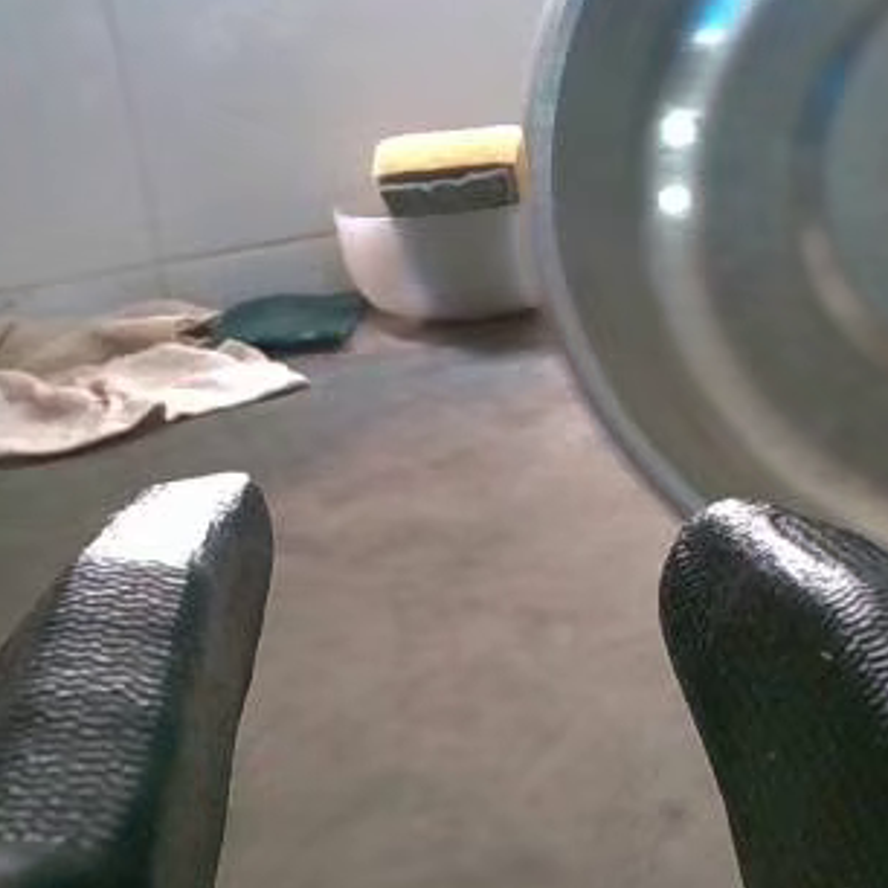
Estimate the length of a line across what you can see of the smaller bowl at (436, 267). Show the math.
Real span ≈ 5.2 cm
Opposite edges: (434, 217), (439, 321)
Apparent span = √((439 − 434)² + (321 − 217)²) = 104 px
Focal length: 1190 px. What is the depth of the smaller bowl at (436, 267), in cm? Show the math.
Distance from the camera = focal length × real span ÷ apparent span = 1190 × 5.2 ÷ 104 = 59.5 cm
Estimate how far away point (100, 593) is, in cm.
7.4
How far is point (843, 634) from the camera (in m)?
0.075
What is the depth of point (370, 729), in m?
0.266
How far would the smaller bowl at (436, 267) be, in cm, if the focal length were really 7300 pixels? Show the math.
Distance from the camera = focal length × real span ÷ apparent span = 7300 × 5.2 ÷ 104 = 365.0 cm
